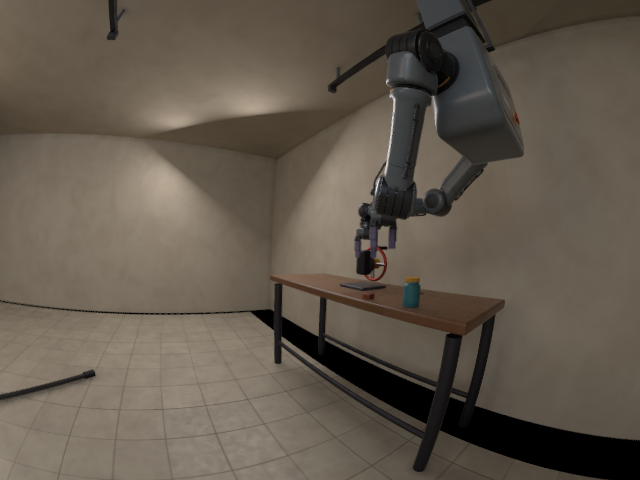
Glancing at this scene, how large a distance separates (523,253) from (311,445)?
162.6 centimetres

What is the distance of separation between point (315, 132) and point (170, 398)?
3260mm

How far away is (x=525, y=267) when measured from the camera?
1.113 m

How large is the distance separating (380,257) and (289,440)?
1.602m

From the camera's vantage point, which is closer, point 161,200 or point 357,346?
point 357,346

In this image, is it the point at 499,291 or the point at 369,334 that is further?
the point at 369,334

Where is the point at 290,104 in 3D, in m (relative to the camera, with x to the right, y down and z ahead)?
(-0.318, -1.462, 2.394)

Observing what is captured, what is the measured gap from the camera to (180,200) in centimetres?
326.7

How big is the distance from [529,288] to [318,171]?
8.519ft

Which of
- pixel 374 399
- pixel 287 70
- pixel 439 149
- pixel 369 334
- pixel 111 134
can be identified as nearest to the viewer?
pixel 374 399

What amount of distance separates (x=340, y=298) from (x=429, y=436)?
0.847 metres

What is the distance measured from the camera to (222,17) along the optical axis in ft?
3.666

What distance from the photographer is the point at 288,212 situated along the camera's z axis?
144.39 inches

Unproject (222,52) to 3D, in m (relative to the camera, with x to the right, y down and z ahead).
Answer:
(-0.786, -1.511, 1.493)

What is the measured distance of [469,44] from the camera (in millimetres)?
362

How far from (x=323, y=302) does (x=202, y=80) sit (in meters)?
2.454

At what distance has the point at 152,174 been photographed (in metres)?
3.002

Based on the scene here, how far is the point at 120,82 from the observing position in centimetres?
153.1

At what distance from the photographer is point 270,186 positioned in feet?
13.462

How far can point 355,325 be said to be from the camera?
2.336 m

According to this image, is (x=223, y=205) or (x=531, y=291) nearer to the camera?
(x=531, y=291)

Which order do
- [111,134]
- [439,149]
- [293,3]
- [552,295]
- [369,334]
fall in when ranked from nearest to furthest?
[552,295] < [293,3] < [439,149] < [369,334] < [111,134]

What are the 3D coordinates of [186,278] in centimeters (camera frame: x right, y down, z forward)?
(-199.3, 57.5, 331.3)
